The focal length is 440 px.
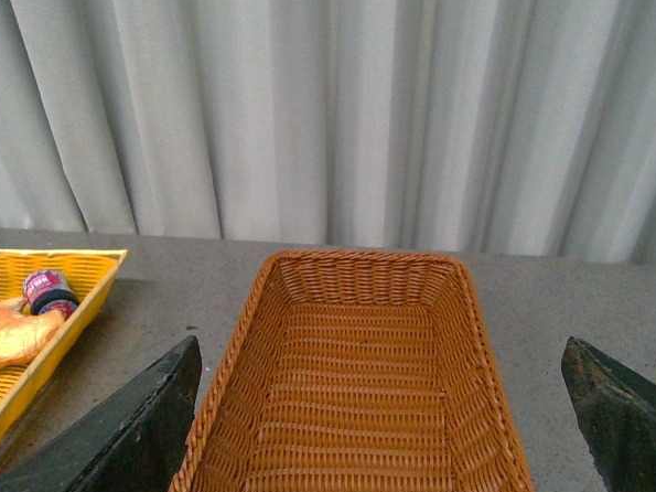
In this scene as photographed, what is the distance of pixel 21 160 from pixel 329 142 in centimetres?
46.4

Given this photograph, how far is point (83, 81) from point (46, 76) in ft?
0.14

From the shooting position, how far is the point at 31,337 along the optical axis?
1.476 ft

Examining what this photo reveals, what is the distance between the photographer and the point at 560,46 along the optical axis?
0.54 metres

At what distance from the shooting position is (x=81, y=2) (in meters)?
0.56

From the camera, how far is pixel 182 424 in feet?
0.30

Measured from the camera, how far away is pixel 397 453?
36.9cm

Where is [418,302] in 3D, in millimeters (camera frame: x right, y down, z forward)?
(112, 70, 542)

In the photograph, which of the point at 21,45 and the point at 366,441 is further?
the point at 21,45

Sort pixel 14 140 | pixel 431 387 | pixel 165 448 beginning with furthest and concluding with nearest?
pixel 14 140 → pixel 431 387 → pixel 165 448

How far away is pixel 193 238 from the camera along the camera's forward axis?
71.7 centimetres

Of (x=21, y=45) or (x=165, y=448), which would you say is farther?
(x=21, y=45)

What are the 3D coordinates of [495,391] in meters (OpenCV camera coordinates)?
(0.137, 0.119, 0.354)

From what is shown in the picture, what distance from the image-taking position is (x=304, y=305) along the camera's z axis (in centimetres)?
54.7

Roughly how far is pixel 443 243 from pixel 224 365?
1.421ft

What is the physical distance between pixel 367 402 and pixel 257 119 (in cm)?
39.6

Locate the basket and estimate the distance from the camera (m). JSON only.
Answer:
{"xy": [230, 397], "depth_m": 0.369}

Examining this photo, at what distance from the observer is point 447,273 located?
1.709 ft
